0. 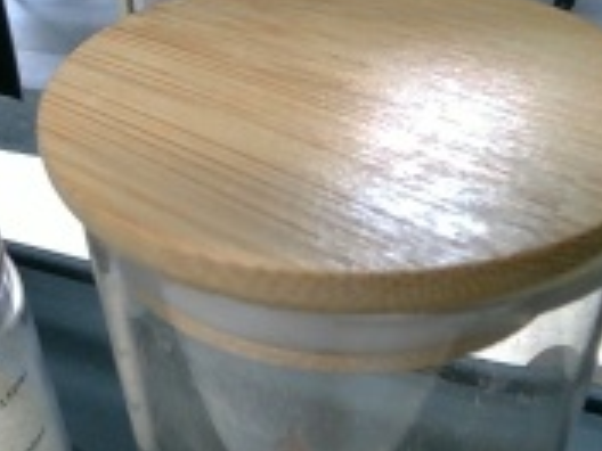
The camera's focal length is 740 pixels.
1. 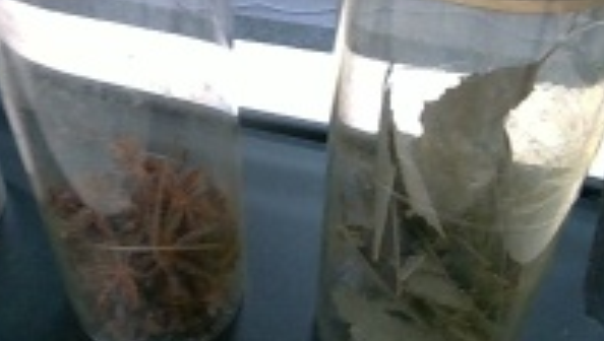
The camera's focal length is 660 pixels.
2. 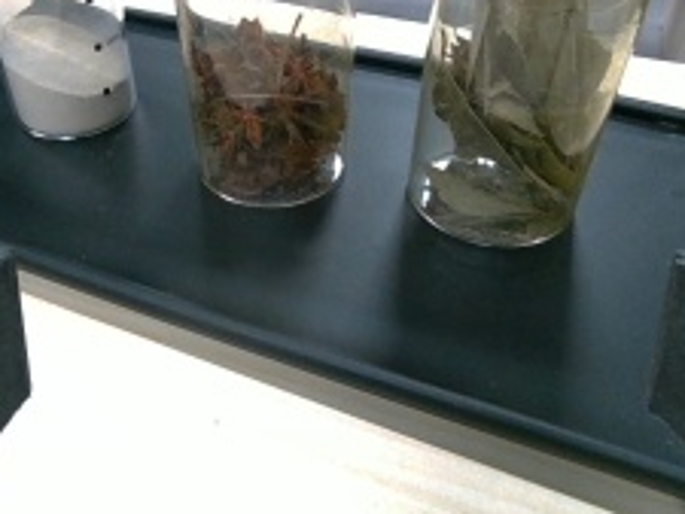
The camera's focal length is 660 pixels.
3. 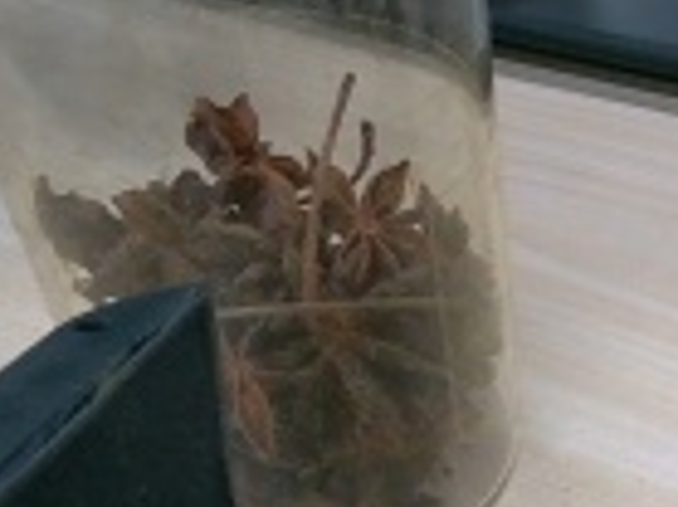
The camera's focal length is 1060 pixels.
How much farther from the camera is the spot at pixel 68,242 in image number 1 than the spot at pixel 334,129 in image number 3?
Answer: 7.1cm
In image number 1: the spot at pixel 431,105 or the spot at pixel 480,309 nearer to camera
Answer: the spot at pixel 431,105
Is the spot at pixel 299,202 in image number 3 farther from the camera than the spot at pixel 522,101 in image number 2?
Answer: no
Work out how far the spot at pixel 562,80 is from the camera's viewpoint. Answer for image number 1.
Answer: approximately 13.8cm
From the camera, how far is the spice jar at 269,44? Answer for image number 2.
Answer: approximately 21.5cm
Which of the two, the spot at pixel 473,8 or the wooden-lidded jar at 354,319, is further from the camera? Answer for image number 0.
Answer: the spot at pixel 473,8
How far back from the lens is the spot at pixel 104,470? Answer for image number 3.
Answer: approximately 7.8cm
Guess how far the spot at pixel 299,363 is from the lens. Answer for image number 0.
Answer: approximately 6.9cm
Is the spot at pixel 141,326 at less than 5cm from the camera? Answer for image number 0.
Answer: no
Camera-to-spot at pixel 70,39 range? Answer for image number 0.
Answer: approximately 195.0cm
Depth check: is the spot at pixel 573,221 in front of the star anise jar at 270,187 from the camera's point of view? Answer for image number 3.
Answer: no
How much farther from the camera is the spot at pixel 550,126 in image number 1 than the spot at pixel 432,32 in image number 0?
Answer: 5.3cm
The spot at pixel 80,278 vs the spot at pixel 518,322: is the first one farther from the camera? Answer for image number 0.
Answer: yes
